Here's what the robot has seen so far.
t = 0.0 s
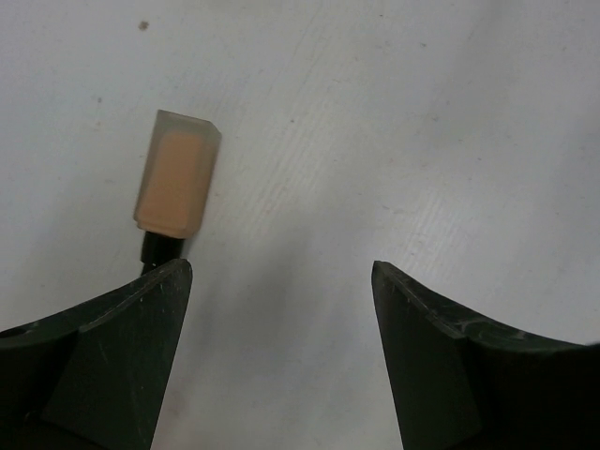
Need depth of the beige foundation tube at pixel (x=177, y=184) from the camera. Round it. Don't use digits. Twenty-one centimetres.
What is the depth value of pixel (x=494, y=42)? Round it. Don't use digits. Twenty-four centimetres.
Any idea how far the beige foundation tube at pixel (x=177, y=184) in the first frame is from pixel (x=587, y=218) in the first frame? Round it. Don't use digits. Twenty-six centimetres.
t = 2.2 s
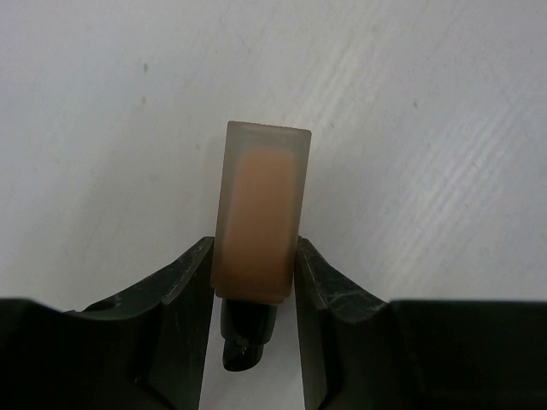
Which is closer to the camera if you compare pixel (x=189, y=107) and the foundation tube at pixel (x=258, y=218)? The foundation tube at pixel (x=258, y=218).
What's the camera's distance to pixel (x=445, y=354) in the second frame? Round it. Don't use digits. Three centimetres.
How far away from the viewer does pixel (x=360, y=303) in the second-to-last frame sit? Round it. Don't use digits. Twenty-four centimetres.
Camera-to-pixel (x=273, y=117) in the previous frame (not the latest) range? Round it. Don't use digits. Twenty-four centimetres.
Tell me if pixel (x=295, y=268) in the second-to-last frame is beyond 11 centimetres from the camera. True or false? True.
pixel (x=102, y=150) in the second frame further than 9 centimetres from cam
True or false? True.
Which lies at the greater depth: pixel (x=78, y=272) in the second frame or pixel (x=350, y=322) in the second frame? Pixel (x=78, y=272) in the second frame.
